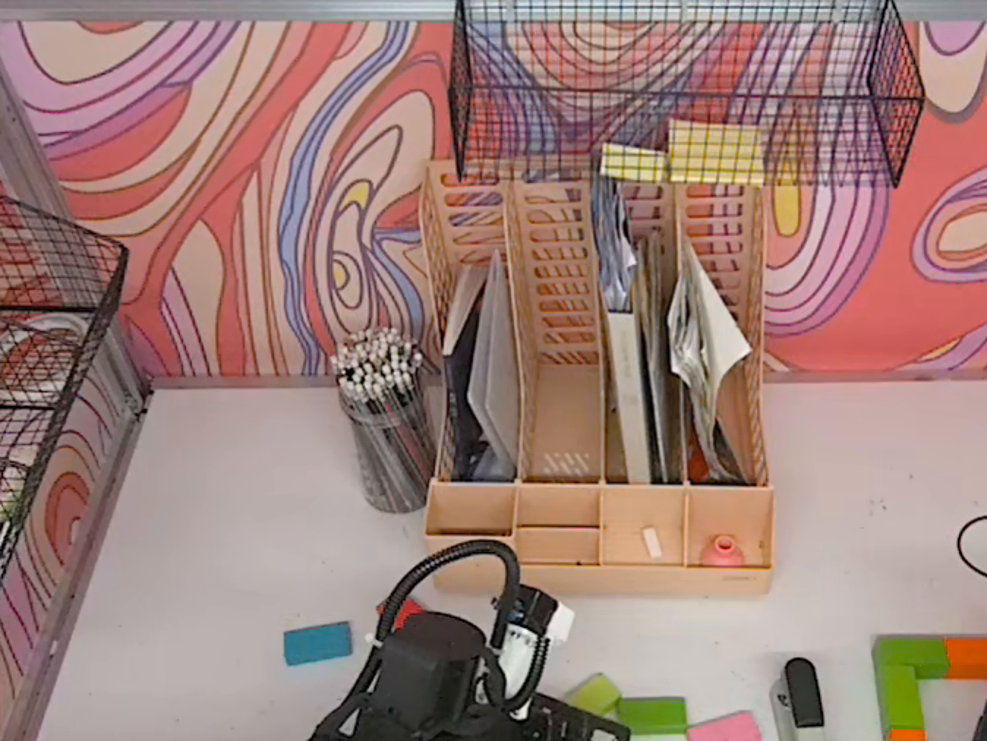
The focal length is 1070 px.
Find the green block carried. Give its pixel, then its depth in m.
(905, 694), 0.965 m
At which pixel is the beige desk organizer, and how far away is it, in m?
(608, 334), 0.872 m
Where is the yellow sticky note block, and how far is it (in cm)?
(687, 157), 84.6 cm
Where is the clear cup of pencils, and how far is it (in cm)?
(385, 381), 97.5 cm
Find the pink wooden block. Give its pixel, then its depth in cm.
(715, 738), 94.2 cm
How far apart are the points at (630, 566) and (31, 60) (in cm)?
70.9
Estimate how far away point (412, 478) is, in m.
1.077
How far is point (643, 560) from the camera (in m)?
1.033
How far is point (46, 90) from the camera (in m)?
0.986
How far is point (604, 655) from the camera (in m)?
1.006
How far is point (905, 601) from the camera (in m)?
1.043
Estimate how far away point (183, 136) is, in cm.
103.4
